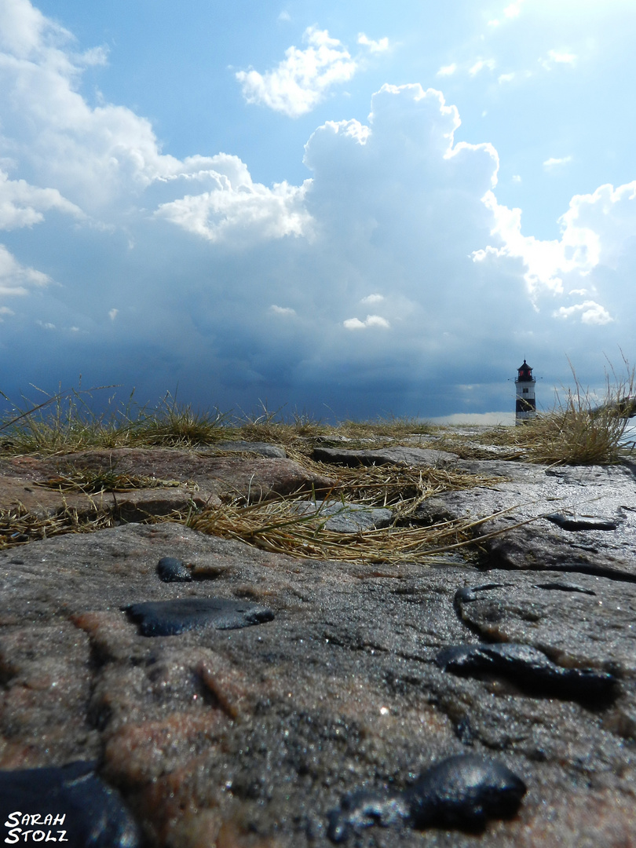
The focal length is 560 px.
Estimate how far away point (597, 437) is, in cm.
140.3
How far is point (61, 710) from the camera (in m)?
0.442
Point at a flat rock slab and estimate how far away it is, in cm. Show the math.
Pixel: (388, 457)
Edge pixels: (315, 455), (457, 457)
Span in pixels = √((457 − 315)² + (457 − 455)²) = 142 px
True span ≈ 35.0 cm
Depth = focal length × true span ÷ span in pixels = 560 × 35.0 ÷ 142 = 138.0 cm
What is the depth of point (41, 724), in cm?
43.5
